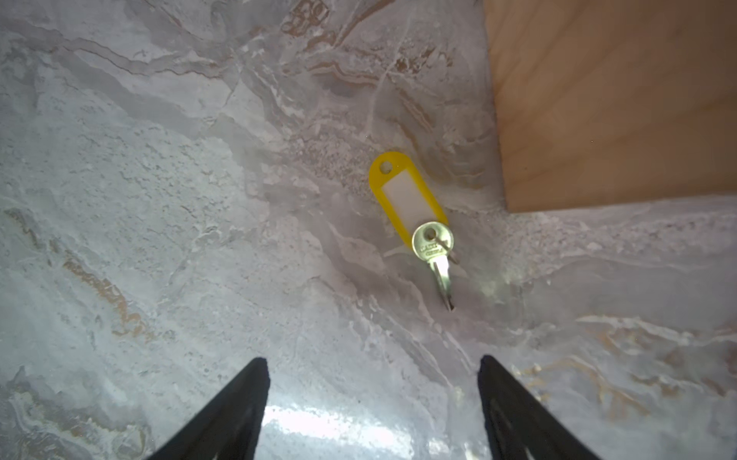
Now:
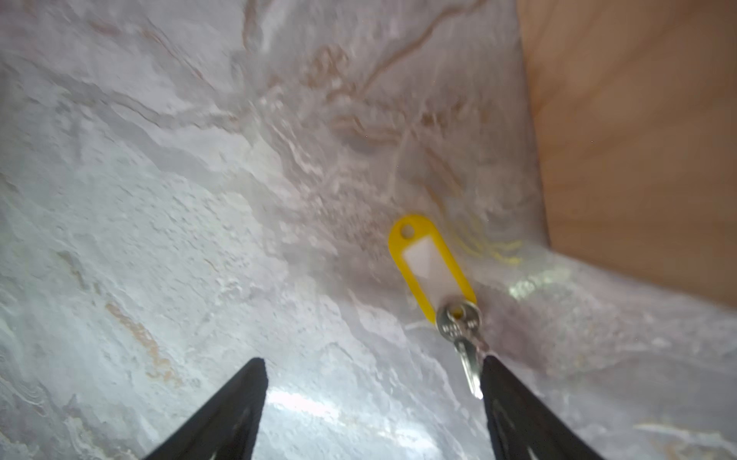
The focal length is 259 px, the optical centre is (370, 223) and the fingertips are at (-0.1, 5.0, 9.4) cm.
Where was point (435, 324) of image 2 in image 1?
[412, 248]
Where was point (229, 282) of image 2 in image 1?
[208, 227]
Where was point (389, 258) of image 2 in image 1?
[368, 192]
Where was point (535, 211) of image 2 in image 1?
[493, 142]
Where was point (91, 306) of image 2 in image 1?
[47, 266]
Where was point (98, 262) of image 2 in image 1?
[56, 218]
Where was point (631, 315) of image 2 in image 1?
[571, 226]
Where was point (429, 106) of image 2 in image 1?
[402, 53]
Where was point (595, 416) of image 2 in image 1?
[546, 314]
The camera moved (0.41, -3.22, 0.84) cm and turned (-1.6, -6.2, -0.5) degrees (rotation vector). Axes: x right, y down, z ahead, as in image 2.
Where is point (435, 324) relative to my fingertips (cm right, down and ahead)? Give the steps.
In image 1: (412, 248)
Lens distortion: small
With the camera's turn undone = (412, 248) rotated by (1.6, 6.2, 0.5) degrees = (441, 242)
Disparity in y = 242 - 324 = -82 px
Pixels from centre = 242 - 223 = 19 px
Depth = (focal length · move down - pixels from centre · move ahead) / disparity = (259 · (-3.22) - 19 · 0.84) / (-82) = (-833.98 - 15.96) / (-82) = -849.94 / (-82) = 10.4 cm
Right of the camera ≈ 2.6 cm
Down from the camera ≈ 3.8 cm
From the fingertips = (right, down, depth) - fingertips = (2.6, 3.8, 10.4) - (-0.1, 5.0, 9.4) = (2.7, -1.2, 1.0) cm
Would the fingertips close on that exact spot? maybe
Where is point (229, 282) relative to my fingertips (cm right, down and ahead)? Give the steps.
In image 1: (208, 227)
Lens distortion: small
With the camera's turn undone = (208, 227) rotated by (1.6, 6.2, 0.5) degrees = (245, 219)
Disparity in y = 219 - 282 = -63 px
Pixels from centre = 219 - 223 = -4 px
Depth = (focal length · move down - pixels from centre · move ahead) / disparity = (259 · (-3.22) - (-4) · 0.84) / (-63) = (-833.98 - (-3.36)) / (-63) = -830.62 / (-63) = 13.2 cm
Right of the camera ≈ -7.2 cm
Down from the camera ≈ 2.8 cm
From the fingertips = (right, down, depth) - fingertips = (-7.2, 2.8, 13.2) - (-0.1, 5.0, 9.4) = (-7.1, -2.2, 3.8) cm
Would the fingertips close on that exact spot? no
